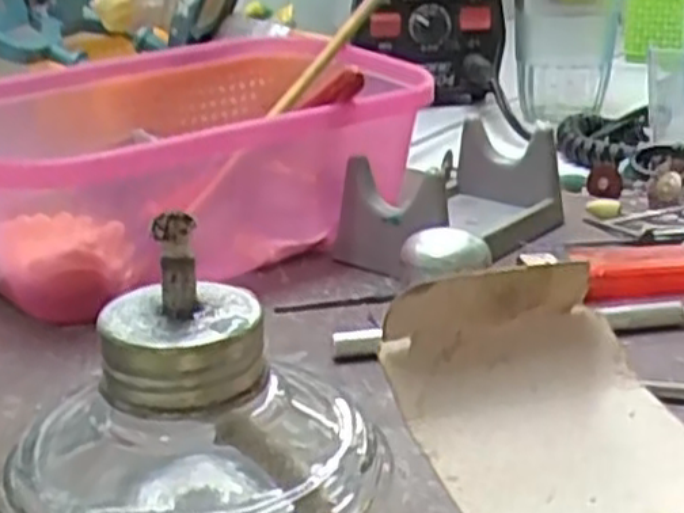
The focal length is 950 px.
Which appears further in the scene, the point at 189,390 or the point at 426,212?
the point at 426,212

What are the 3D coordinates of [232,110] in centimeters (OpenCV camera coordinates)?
(-5.2, -7.0, 45.0)

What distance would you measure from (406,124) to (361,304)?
8.9 cm

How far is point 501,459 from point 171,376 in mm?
59

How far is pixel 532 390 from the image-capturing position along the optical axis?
18.1 centimetres

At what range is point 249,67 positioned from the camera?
444 millimetres

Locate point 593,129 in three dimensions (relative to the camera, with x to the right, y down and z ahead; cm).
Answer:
(13.9, -7.0, 52.4)

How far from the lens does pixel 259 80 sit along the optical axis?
450 mm

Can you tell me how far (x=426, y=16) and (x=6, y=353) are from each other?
1.321 ft

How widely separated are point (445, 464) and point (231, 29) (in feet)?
1.215

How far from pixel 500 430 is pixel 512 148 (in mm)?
392

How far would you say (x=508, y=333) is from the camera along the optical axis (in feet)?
0.615

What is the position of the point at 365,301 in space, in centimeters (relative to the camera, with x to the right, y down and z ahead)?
(0.8, 1.6, 33.1)

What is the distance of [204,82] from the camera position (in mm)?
435

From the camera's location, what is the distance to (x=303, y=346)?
302mm

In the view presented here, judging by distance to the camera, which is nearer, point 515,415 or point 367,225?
point 515,415

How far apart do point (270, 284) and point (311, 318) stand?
0.034 metres

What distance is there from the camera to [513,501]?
159 mm

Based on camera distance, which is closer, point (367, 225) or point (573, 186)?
point (367, 225)

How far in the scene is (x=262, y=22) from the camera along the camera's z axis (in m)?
0.480

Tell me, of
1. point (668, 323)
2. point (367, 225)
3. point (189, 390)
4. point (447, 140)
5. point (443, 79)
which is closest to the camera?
point (189, 390)

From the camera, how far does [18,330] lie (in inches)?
12.39

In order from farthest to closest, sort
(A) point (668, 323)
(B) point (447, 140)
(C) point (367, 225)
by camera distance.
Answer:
(B) point (447, 140) → (C) point (367, 225) → (A) point (668, 323)
